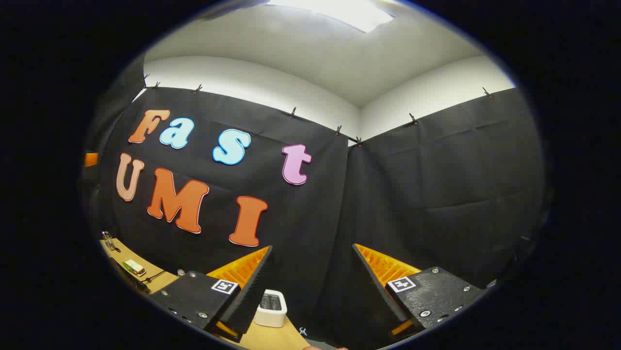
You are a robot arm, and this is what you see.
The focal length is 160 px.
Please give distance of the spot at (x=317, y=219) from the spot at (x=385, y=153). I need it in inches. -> 23.9 in
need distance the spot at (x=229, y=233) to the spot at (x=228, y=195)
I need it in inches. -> 8.4 in
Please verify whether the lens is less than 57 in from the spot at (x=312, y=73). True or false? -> false
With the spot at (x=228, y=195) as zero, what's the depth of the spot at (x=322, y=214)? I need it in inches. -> 7.5 in
